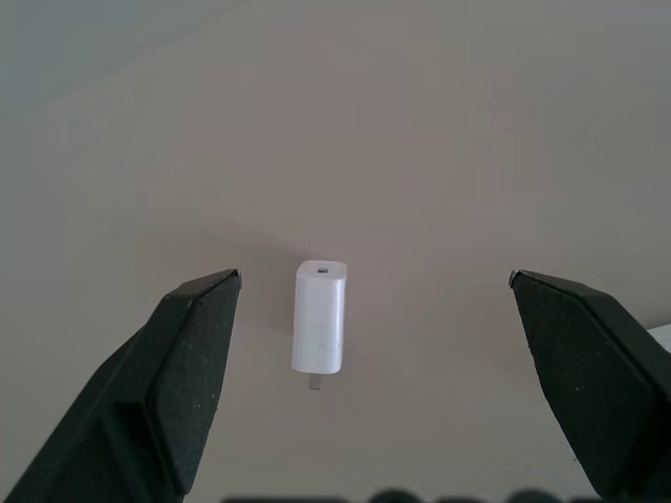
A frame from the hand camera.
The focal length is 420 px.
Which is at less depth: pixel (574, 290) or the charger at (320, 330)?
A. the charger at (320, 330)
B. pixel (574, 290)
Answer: B.
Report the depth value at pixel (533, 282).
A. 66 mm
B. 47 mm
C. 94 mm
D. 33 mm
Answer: C.
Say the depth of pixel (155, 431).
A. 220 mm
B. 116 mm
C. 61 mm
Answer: C.
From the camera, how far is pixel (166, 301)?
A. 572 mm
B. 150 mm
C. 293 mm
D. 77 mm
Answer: D.
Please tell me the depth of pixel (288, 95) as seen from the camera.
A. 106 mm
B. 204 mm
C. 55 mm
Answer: B.
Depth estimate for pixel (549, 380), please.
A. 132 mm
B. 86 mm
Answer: B.
